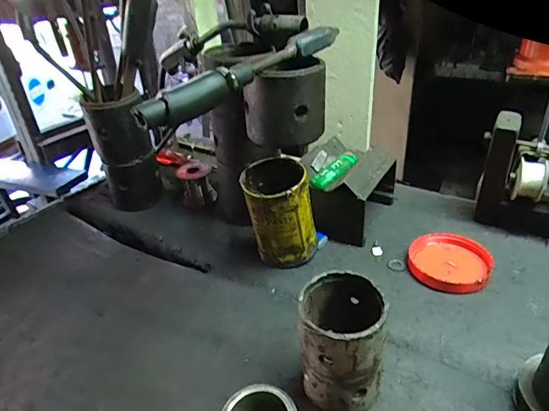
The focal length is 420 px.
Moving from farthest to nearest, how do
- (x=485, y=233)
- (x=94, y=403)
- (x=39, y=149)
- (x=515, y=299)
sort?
(x=39, y=149), (x=485, y=233), (x=515, y=299), (x=94, y=403)

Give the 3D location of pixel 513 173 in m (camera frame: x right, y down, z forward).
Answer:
(0.290, -0.039, 0.508)

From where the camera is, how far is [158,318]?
46.1 centimetres

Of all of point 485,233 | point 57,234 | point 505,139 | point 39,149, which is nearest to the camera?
point 505,139

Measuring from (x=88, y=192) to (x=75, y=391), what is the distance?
0.39m

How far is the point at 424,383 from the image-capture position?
373mm

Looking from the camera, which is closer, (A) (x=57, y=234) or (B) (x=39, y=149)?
(A) (x=57, y=234)

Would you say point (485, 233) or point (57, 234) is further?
point (57, 234)

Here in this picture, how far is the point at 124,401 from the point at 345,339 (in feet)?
0.74

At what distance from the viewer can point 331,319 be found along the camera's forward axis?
36.6 cm

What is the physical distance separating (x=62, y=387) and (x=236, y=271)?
0.716 feet

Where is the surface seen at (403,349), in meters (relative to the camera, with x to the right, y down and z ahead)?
(0.126, 0.140, 0.406)

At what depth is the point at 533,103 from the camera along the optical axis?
2.24 m

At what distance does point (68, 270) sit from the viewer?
547 mm

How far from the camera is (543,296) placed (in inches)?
17.57

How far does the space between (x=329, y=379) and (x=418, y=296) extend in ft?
0.58

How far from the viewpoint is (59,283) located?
1.746 ft

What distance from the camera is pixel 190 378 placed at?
0.40m

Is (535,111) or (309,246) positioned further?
(535,111)

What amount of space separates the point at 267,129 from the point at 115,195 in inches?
12.38

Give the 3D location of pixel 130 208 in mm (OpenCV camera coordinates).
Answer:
(-225, 5, 654)

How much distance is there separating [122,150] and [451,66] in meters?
2.52

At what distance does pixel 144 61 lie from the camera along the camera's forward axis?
0.57 m
